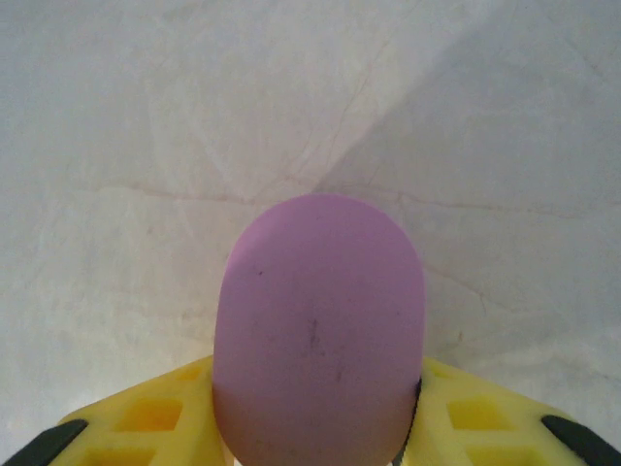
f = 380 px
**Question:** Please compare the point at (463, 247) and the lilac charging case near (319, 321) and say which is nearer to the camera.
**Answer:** That would be the lilac charging case near (319, 321).

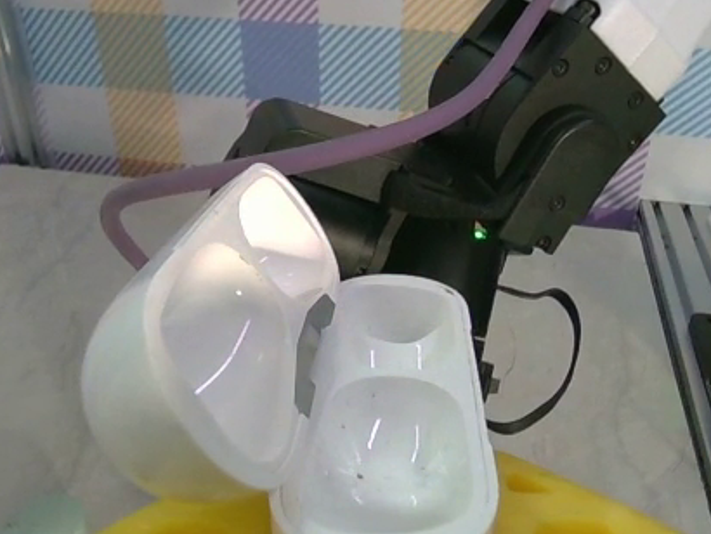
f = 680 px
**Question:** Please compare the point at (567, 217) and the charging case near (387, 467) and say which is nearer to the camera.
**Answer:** That would be the charging case near (387, 467).

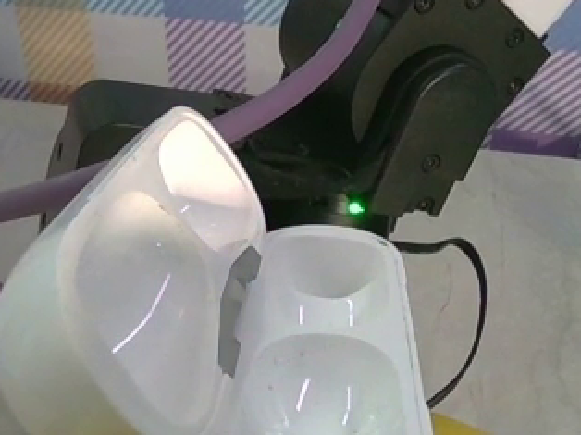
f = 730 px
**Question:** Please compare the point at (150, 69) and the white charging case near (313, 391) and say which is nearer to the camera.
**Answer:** That would be the white charging case near (313, 391).

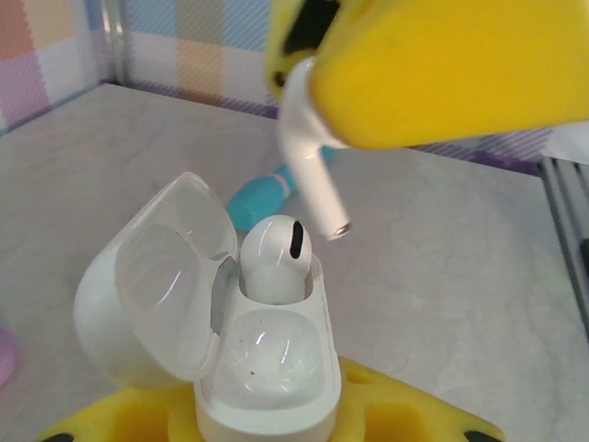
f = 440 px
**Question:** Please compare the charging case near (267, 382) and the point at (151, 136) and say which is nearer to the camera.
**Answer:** That would be the charging case near (267, 382).

